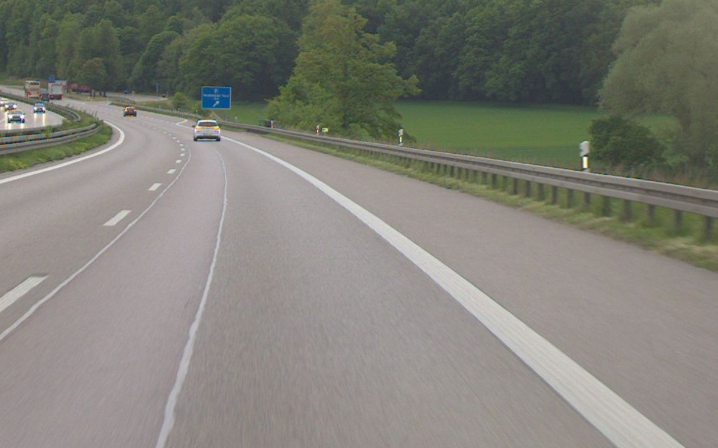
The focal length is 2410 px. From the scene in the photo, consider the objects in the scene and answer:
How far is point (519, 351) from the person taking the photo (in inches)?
616

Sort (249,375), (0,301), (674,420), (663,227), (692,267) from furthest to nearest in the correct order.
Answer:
(663,227)
(692,267)
(0,301)
(249,375)
(674,420)

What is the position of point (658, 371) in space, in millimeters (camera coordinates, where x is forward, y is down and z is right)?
(14427, 874, 1781)

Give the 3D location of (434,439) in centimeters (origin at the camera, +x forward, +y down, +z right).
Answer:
(1138, 101, 35)

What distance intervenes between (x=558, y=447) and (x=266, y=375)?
125 inches

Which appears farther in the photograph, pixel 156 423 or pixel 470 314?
pixel 470 314

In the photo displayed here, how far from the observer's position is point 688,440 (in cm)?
1145

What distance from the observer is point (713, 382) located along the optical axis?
45.7 feet

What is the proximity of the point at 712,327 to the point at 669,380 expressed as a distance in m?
3.75

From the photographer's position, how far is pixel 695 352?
15.7 m

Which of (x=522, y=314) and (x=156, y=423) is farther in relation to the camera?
(x=522, y=314)

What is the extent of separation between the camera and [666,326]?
17.7m

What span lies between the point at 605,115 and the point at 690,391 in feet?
84.4

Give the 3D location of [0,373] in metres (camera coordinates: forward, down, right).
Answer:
(14.07, 0.87, -2.10)

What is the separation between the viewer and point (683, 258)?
26185 mm

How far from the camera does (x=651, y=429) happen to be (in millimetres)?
11854

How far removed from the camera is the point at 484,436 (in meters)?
11.5

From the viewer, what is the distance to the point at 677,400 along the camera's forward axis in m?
13.0

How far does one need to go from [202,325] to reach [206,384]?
3.75 meters

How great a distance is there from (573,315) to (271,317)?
2.33 meters

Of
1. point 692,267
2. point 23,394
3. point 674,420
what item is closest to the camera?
point 674,420

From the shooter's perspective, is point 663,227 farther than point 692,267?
Yes

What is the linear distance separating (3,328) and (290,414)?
17.1ft
